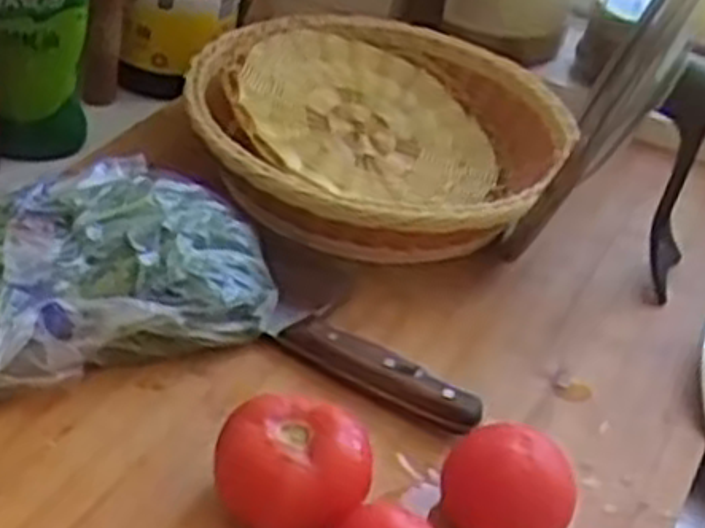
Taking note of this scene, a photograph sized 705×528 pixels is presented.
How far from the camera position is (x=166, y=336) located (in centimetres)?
64.9

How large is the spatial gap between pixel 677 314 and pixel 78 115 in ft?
1.544

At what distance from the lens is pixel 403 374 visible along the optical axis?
0.661 m

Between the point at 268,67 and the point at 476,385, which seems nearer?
the point at 476,385

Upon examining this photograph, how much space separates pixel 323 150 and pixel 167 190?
0.516ft

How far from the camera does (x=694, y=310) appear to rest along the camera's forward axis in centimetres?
80.7

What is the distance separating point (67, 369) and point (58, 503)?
0.082 metres

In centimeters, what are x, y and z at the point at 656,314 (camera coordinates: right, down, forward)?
(20.7, 3.4, 79.5)

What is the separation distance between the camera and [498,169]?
88.5 cm

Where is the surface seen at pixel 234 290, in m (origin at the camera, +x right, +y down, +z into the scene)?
(-0.072, 0.016, 0.673)

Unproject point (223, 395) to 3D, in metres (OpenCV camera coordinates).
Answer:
(-0.077, 0.078, 0.656)

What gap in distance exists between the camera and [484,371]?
0.708 metres

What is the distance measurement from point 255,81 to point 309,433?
14.22 inches

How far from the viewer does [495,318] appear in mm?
741

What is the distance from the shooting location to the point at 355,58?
911 millimetres

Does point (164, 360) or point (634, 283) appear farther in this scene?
point (634, 283)

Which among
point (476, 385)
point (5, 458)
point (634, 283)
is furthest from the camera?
point (634, 283)

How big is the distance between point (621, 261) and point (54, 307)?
1.450 feet

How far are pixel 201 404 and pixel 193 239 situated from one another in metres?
0.102

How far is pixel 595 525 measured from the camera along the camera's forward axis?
62.4cm

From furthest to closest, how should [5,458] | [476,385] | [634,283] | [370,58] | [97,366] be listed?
[370,58]
[634,283]
[476,385]
[97,366]
[5,458]

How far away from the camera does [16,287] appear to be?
1.999 ft
